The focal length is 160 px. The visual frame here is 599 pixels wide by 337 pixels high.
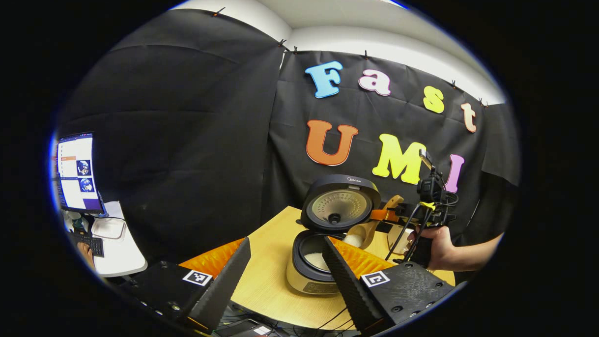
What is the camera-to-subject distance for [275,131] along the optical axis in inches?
38.89

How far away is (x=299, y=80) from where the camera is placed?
3.104 feet

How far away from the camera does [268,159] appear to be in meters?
1.039

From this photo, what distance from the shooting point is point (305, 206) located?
420mm

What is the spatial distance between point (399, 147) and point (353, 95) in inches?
18.82

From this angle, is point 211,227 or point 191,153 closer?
point 191,153

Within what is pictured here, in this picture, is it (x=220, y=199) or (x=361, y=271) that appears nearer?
(x=361, y=271)

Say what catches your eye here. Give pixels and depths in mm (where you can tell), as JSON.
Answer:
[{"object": "monitor", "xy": [75, 174]}, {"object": "wooden spoon", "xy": [367, 229]}, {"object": "wooden table", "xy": [267, 279], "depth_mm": 350}, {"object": "rice cooker", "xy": [309, 282], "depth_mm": 274}]

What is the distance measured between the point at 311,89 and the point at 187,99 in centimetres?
77.4

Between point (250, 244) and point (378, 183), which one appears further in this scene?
point (378, 183)

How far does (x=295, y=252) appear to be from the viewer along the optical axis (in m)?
0.366

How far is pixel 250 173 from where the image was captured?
950 mm

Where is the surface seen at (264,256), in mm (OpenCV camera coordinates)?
(-122, 350, 462)

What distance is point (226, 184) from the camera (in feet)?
2.698

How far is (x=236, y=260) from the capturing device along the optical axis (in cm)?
9.5

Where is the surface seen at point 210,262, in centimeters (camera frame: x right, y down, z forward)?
(-6.5, 7.8, 8.1)

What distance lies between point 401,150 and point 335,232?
2.398 feet

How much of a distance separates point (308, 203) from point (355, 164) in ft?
2.017
